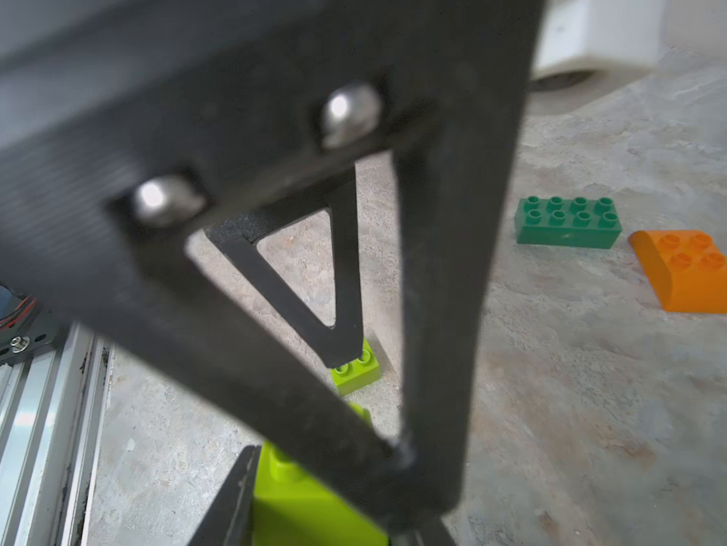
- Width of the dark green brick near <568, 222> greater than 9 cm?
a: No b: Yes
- a
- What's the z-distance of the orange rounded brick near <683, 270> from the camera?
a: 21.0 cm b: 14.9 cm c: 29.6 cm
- a
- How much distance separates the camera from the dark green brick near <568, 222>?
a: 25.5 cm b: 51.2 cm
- a
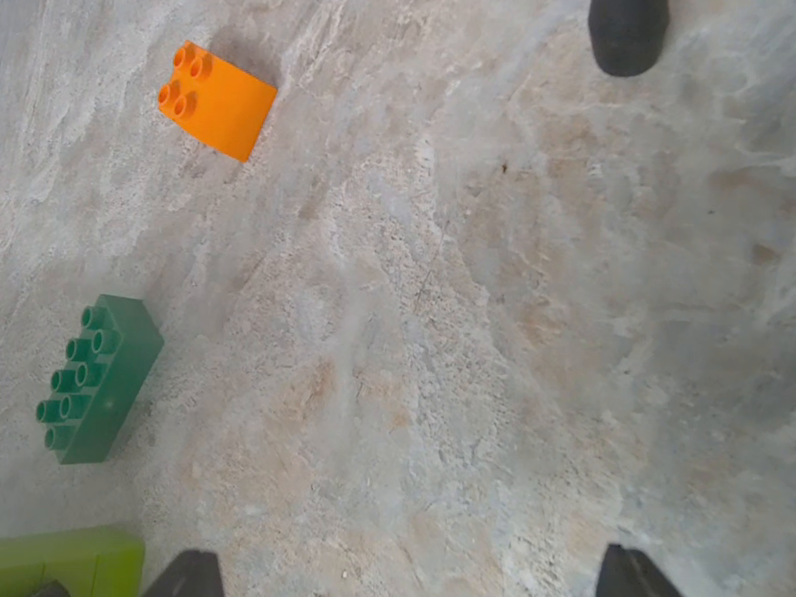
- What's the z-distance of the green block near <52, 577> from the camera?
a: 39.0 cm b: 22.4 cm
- b
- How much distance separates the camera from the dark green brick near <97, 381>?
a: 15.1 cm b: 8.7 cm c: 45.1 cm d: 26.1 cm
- d
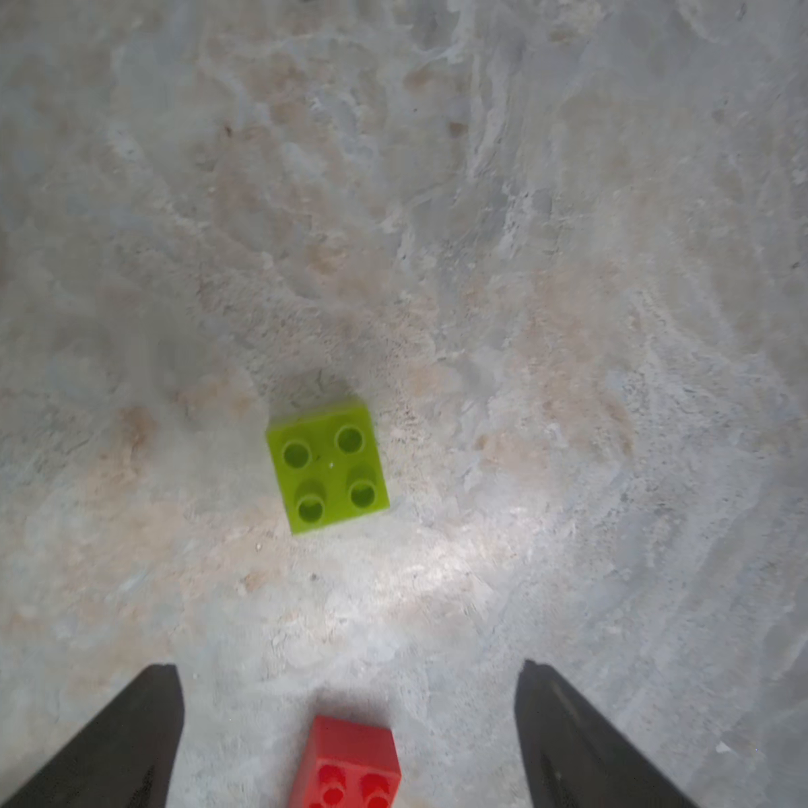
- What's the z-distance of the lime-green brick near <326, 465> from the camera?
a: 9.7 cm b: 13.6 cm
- b
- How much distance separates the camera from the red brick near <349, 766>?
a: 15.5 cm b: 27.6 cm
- a
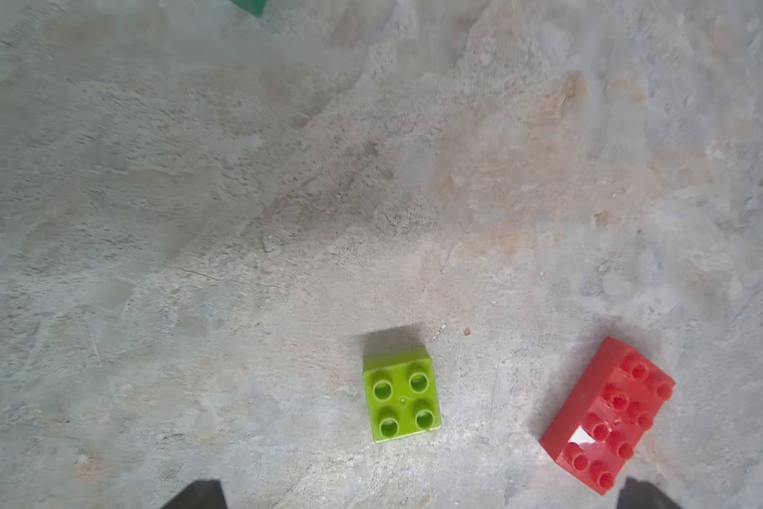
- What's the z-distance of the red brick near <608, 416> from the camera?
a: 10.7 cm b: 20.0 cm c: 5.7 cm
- b
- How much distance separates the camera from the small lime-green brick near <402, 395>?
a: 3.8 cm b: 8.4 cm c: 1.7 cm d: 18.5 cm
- d
